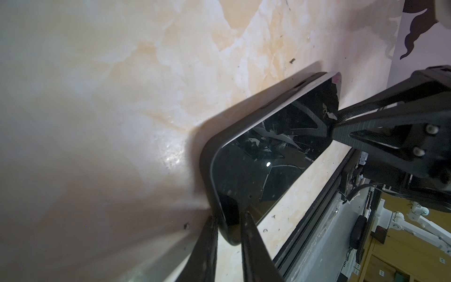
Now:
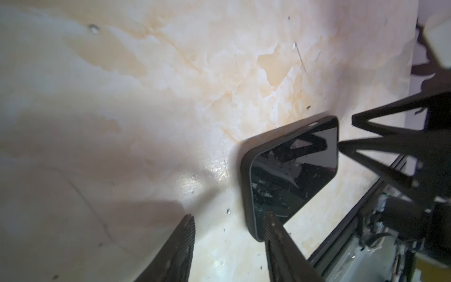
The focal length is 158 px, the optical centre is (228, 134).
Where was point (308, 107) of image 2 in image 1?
[291, 61]
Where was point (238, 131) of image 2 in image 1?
[181, 113]
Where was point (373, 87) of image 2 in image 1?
[367, 28]
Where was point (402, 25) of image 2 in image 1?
out of view
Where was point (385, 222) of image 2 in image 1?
[366, 175]
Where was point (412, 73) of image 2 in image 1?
[404, 10]
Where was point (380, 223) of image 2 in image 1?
[361, 176]
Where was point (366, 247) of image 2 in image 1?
[347, 200]
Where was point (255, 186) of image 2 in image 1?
moved
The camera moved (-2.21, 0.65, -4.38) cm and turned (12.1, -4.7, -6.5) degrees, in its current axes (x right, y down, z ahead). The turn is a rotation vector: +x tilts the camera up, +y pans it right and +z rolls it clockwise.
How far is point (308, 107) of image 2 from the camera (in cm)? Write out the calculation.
In image 1: (291, 61)
Lens distortion: small, but non-square pixels can throw off triangulation
Depth by eye ≈ 16.6 cm
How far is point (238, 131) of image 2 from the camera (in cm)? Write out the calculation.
In image 1: (181, 113)
Lens distortion: small
Without the rotation = (181, 113) rotated by (-12.1, 4.7, 6.5) degrees = (196, 142)
Parallax in x = 196 - 238 = -42 px
Pixels from centre = 196 - 228 = -32 px
Depth = (focal length * move right - pixels from centre * move ahead) / parallax = (158 * (-2.21) - (-32) * (-4.38)) / (-42) = (-349.18 - 140.16) / (-42) = -489.34 / (-42) = 11.7 cm
